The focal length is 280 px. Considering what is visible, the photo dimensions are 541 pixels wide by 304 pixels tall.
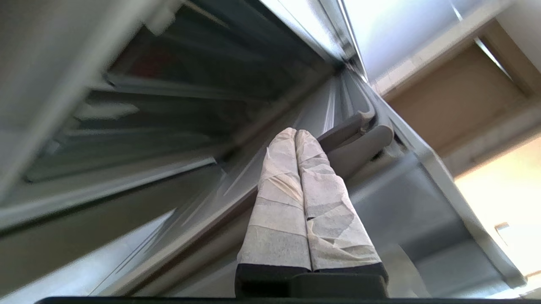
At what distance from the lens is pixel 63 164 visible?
341 millimetres

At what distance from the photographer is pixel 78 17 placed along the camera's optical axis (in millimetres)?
180

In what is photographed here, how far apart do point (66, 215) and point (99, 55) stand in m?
0.259

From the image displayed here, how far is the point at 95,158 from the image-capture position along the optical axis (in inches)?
15.13

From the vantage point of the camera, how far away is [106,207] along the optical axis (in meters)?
0.416

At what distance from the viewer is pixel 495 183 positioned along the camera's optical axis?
0.944m

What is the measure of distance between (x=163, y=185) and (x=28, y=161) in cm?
24.0

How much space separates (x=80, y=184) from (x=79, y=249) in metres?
0.085

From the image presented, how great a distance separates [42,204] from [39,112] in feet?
0.543

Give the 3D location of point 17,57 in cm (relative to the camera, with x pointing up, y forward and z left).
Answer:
(6.0, 17.3, 15.8)

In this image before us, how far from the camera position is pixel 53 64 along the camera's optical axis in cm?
19.6

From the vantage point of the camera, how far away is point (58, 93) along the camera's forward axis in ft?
0.741

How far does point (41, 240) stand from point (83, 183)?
0.262ft

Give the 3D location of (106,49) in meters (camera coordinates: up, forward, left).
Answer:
(0.084, 0.220, 0.131)

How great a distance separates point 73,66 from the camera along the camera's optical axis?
0.212 meters

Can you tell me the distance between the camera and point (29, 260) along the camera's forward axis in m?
0.312

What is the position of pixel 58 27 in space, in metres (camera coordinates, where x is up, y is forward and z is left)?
(0.081, 0.176, 0.135)

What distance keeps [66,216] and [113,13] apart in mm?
299
